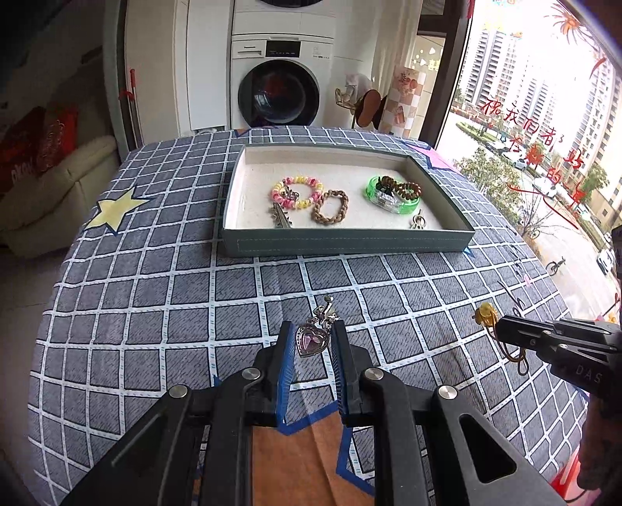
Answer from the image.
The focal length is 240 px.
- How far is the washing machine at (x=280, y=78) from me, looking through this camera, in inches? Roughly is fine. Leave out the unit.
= 39
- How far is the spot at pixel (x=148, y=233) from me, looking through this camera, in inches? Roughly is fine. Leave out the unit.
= 9
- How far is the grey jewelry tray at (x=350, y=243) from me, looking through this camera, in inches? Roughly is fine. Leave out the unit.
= 9
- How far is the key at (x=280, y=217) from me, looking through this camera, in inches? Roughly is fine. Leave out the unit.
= 10
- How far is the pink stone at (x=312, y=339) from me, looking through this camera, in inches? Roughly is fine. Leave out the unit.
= 5
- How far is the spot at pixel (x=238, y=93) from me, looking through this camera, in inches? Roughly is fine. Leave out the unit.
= 42
